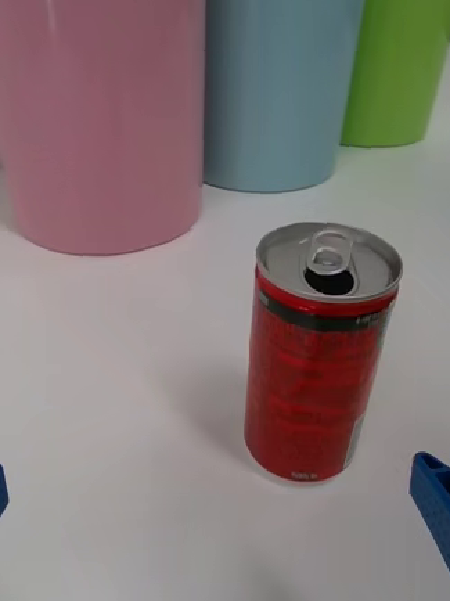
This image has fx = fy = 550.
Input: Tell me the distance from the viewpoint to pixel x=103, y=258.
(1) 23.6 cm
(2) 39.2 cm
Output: 2
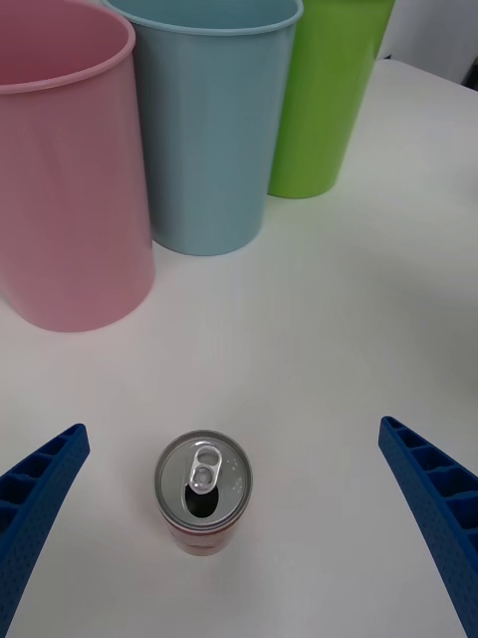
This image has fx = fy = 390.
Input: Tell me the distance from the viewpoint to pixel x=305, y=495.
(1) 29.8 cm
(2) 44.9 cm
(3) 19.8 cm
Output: 1
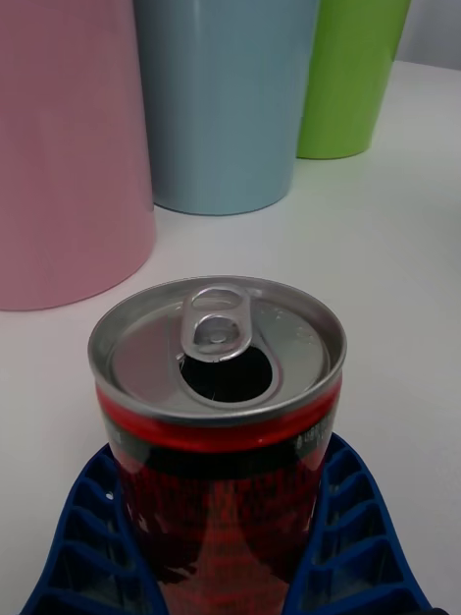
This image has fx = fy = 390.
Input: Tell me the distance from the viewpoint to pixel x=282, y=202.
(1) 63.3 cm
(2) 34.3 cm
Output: 2
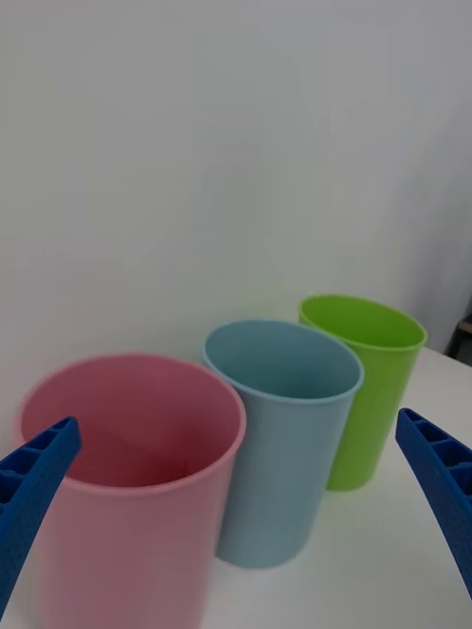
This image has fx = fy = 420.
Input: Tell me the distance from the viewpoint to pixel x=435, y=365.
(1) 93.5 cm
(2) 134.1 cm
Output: 1
